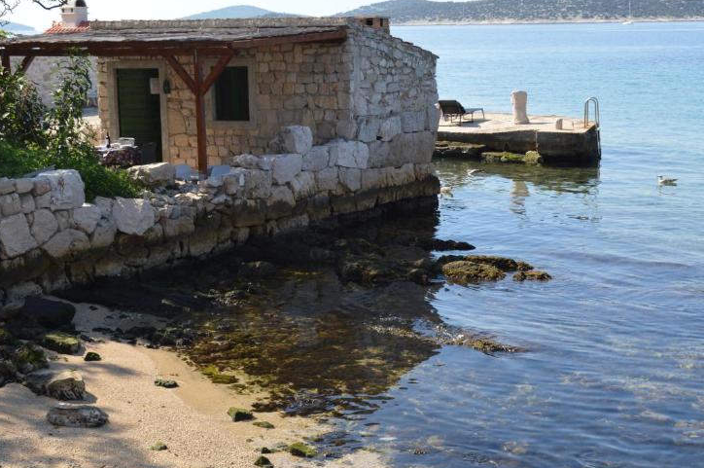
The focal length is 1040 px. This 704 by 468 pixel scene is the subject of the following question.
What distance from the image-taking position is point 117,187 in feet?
49.8

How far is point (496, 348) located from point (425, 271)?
373 centimetres

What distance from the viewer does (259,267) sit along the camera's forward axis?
15962mm

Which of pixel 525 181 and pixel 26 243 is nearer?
pixel 26 243

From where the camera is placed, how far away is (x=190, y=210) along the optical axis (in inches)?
634

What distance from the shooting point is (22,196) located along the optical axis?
13.2m

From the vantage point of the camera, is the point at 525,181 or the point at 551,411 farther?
the point at 525,181

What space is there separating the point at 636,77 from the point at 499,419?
71190 mm

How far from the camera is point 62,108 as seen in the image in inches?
643

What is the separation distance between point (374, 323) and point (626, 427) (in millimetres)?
4462

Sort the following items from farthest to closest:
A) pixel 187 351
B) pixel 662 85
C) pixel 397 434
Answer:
pixel 662 85, pixel 187 351, pixel 397 434

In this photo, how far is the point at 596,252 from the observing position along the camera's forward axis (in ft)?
60.2

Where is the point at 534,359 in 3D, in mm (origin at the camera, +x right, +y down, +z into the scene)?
(2129, 1465, 12037)

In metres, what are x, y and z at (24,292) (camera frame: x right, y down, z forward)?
(-4.11, 0.73, 13.16)

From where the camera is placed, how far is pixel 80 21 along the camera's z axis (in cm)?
2711

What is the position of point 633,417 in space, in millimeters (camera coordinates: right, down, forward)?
(2770, 1809, 10105)

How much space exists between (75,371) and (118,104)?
11.8 metres

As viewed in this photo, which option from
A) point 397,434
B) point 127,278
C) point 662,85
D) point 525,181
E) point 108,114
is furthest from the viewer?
point 662,85

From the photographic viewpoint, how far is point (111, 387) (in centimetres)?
1028

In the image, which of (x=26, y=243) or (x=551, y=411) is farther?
(x=26, y=243)

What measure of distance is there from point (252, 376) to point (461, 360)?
2476 mm

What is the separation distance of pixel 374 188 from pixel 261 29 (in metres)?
4.08

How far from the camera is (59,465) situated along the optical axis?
818cm
